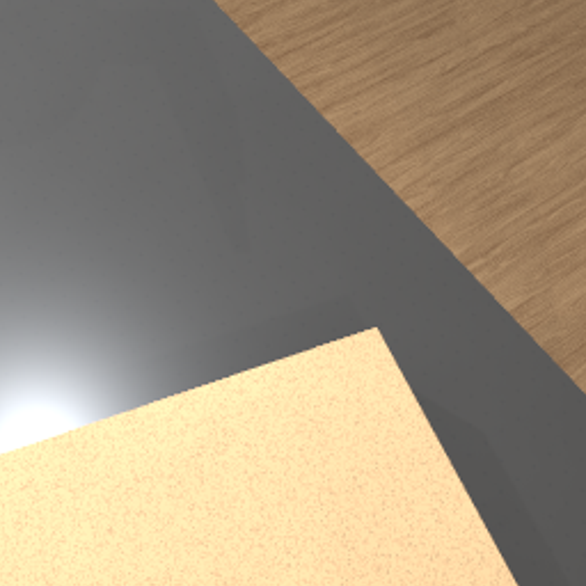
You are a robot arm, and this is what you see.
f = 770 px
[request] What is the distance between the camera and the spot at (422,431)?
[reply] Its depth is about 34.7 centimeters.
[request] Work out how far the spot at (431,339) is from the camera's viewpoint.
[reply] I'd say 41.3 centimeters.
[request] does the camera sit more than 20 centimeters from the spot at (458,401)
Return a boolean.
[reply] true
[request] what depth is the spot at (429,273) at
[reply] Around 43.6 centimeters.
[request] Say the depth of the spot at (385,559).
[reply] The camera is 31.2 centimeters from the spot at (385,559).
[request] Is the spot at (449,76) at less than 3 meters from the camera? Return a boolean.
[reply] true
